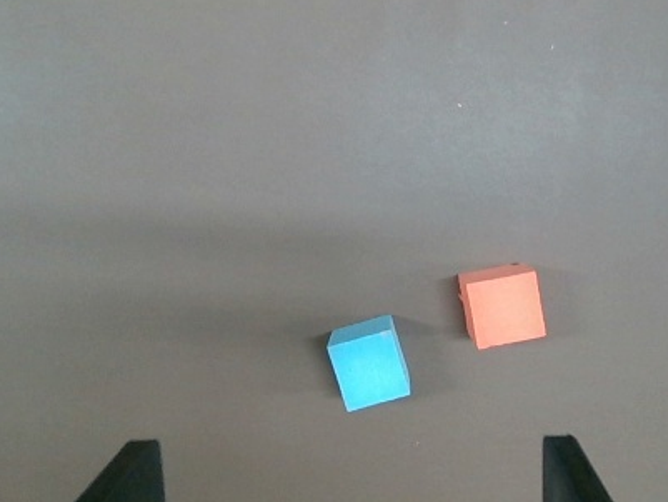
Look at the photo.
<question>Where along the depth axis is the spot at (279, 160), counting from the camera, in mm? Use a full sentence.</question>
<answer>The estimated depth of the spot at (279, 160) from the camera is 608 millimeters.</answer>
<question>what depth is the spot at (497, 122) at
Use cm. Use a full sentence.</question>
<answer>From where the picture was taken, the spot at (497, 122) is about 58.6 centimeters away.</answer>
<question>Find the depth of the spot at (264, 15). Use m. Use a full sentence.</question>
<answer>From the lens, the spot at (264, 15) is about 0.591 meters away.</answer>
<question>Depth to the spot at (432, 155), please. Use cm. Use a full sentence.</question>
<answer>Along the camera's viewing axis, the spot at (432, 155) is 59.6 centimeters out.</answer>
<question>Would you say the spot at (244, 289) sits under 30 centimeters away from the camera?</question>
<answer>No.</answer>
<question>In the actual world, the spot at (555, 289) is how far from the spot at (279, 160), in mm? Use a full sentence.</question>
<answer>A straight line from the spot at (555, 289) to the spot at (279, 160) would be 289 millimeters long.</answer>
